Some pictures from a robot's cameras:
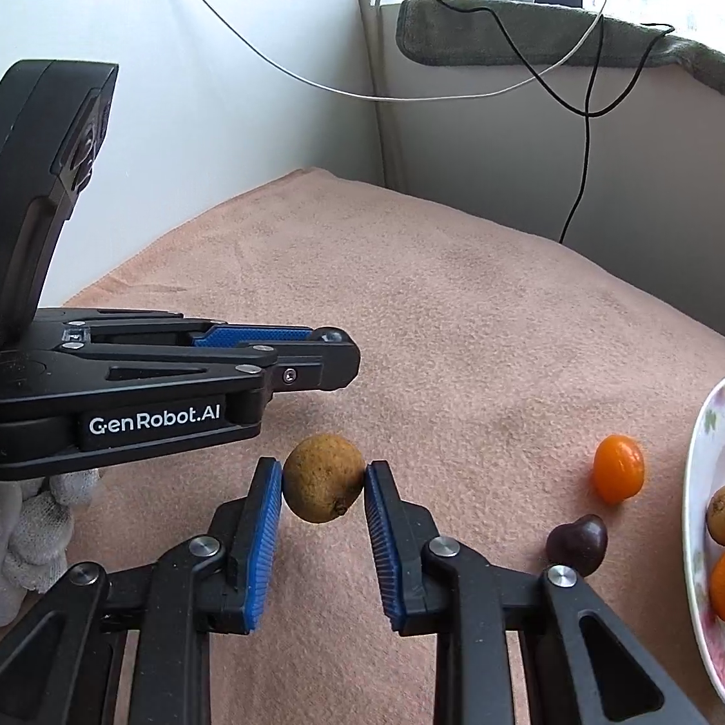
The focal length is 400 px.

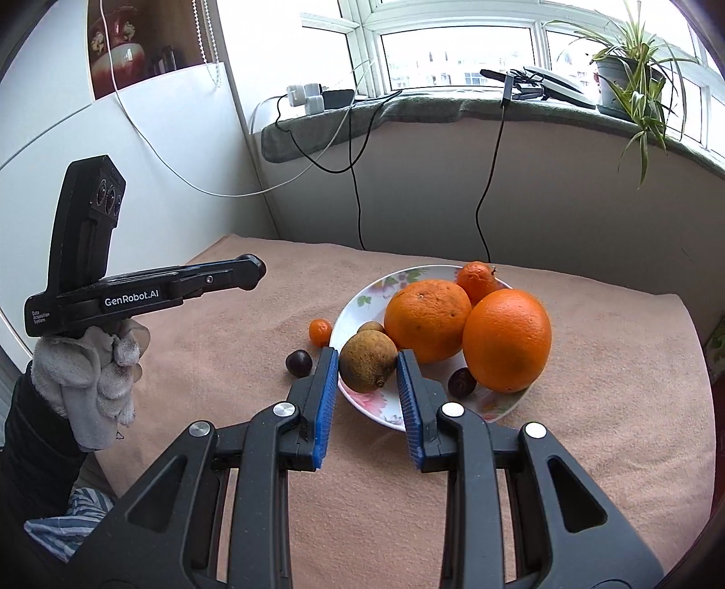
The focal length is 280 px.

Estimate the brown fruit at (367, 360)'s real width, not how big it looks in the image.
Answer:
Maybe 29 millimeters.
